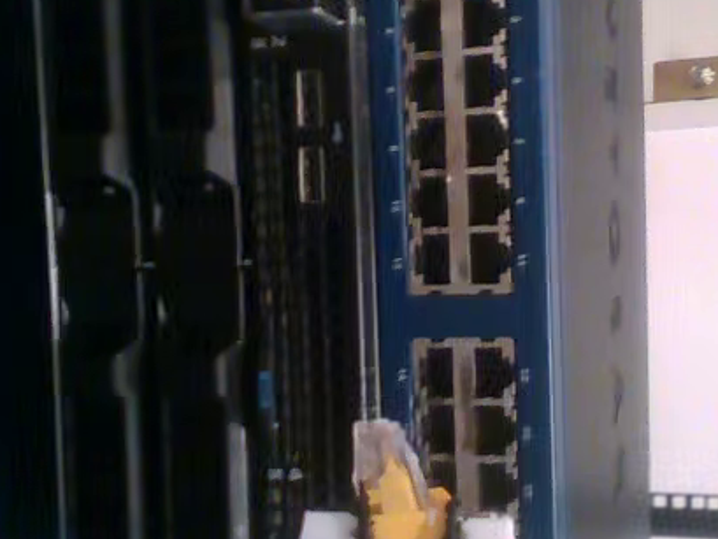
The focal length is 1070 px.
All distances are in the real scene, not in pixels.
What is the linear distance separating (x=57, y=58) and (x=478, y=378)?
134 millimetres

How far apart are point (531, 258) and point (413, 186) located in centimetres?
3.4

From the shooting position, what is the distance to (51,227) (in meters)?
0.284

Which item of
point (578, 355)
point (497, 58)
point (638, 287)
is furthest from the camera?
point (638, 287)

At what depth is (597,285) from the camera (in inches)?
12.74

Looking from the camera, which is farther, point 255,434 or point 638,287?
point 638,287

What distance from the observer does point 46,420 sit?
0.286 meters

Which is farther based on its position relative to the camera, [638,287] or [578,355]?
[638,287]

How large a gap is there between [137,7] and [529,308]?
4.79 inches

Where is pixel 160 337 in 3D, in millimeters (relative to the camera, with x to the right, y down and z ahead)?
(-50, 17, 274)

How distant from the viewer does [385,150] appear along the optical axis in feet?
0.864

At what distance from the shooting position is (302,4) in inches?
9.72

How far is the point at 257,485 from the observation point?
0.268m

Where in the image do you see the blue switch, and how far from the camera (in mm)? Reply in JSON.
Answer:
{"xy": [459, 153], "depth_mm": 259}

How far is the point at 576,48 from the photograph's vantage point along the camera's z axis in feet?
0.949

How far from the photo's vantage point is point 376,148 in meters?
0.264

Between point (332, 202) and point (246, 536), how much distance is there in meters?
0.087

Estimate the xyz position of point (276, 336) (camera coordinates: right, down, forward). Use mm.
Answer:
(-20, 17, 265)
